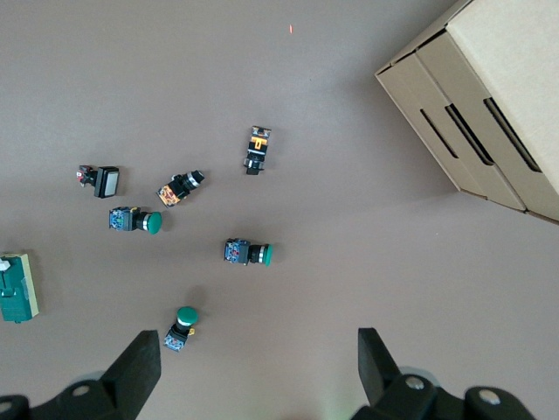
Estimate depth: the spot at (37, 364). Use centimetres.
The depth is 65.6 cm.
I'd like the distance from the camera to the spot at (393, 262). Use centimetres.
Close to 59.2 cm.
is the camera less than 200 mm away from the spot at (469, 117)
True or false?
false
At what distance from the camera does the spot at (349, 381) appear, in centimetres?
Depth: 65.0 cm.
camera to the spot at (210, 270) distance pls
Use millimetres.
603 mm, roughly.
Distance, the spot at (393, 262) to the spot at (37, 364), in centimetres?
Around 71.0 cm.
